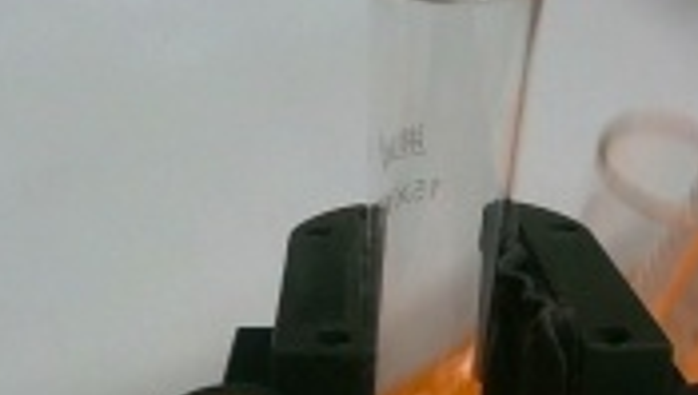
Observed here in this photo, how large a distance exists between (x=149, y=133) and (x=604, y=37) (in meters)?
0.16

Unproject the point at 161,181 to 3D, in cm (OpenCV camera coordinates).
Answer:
(-4.8, -0.4, 22.3)

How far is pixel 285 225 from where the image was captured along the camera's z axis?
219 mm

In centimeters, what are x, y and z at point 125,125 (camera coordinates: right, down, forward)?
(-6.0, -1.9, 23.5)

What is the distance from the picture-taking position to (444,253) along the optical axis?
0.255 ft

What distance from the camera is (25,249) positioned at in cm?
20.2

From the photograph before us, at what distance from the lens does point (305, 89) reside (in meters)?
0.26

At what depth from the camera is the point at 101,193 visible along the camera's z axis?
21.7cm

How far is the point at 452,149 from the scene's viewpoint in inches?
2.90

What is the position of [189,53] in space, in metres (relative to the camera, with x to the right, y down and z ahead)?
(-0.047, -0.042, 0.259)

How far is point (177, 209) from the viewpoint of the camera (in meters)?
0.22

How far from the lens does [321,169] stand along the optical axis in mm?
233

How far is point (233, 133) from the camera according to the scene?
238 mm
